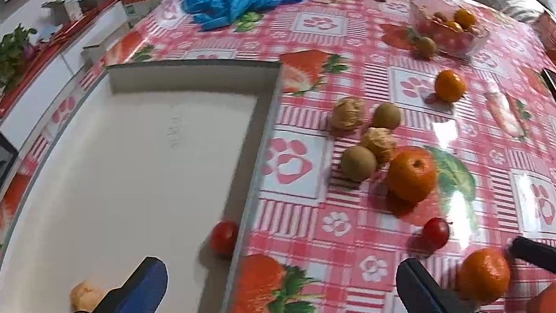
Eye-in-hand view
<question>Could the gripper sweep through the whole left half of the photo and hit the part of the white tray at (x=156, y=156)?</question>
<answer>yes</answer>
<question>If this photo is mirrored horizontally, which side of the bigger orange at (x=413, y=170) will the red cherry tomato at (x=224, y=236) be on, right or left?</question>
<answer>right</answer>
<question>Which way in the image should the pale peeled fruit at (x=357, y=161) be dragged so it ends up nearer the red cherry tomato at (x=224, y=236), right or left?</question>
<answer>left</answer>
